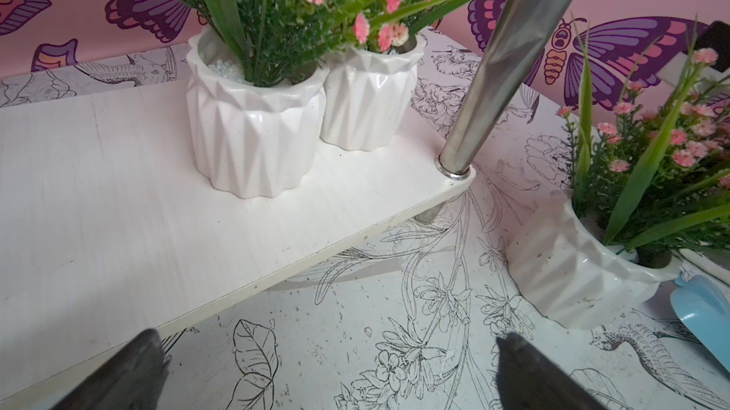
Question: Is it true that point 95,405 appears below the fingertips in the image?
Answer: Yes.

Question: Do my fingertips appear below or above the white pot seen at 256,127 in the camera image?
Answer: Below.

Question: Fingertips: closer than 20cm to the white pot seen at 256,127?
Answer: Yes.

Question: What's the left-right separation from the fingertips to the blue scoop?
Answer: Right by 31.7cm.

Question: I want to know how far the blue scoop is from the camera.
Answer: 28.7cm.

